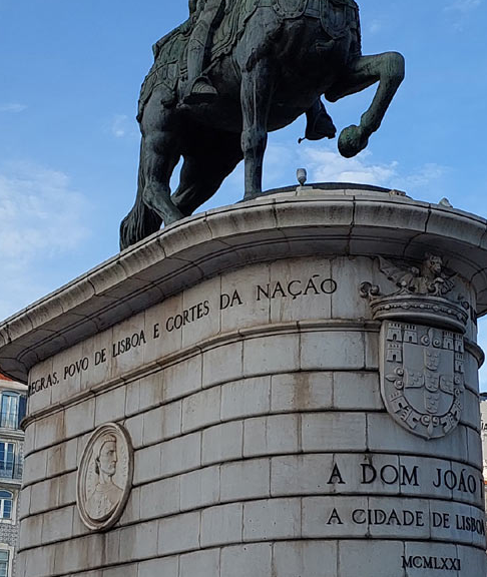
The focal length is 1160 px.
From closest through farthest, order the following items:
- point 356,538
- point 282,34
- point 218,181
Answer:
point 356,538 < point 282,34 < point 218,181

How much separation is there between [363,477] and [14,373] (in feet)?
27.4

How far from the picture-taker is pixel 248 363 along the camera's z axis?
12.6 metres

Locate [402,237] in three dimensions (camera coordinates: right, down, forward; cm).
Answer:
(170, -54, 1250)

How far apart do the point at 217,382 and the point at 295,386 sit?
1.05m

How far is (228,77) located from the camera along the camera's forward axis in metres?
14.8

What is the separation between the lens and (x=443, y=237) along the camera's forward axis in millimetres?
12593

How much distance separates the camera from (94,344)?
15.8 m

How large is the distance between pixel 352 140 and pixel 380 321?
3.27m

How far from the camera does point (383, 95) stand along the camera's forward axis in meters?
14.4

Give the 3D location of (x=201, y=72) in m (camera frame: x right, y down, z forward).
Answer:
(-0.54, -2.78, 15.06)

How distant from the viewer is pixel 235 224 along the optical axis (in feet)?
41.2

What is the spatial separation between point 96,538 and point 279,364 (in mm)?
3907

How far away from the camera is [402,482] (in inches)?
466

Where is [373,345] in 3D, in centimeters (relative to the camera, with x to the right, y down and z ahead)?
(137, 60, 1232)

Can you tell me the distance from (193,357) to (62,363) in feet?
12.6

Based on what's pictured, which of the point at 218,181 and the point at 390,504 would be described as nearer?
the point at 390,504

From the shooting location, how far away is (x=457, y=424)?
1243 centimetres

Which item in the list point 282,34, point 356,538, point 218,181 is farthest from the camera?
point 218,181

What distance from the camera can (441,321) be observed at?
12.5 metres

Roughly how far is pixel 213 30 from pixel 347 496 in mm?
6568

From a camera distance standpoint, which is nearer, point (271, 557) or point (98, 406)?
point (271, 557)
